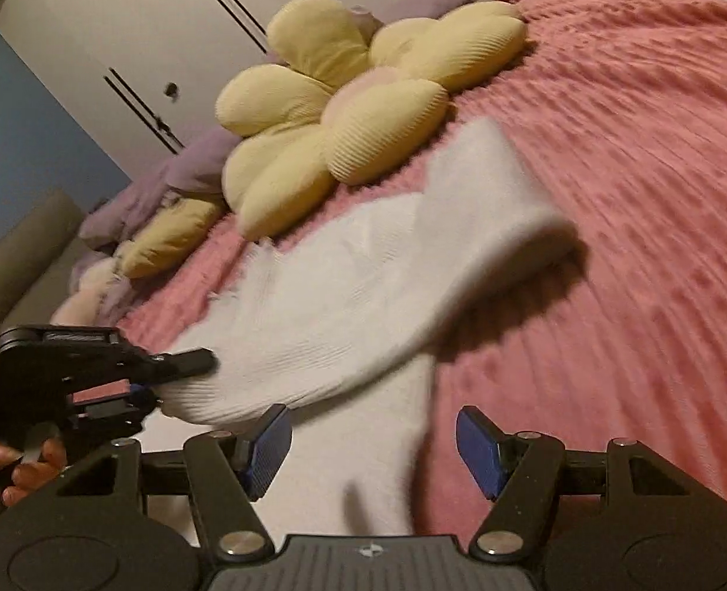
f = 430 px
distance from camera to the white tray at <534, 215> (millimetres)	Not in view.
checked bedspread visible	NO.
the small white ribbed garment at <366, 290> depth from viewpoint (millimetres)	284
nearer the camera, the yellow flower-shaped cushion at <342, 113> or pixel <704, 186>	pixel <704, 186>
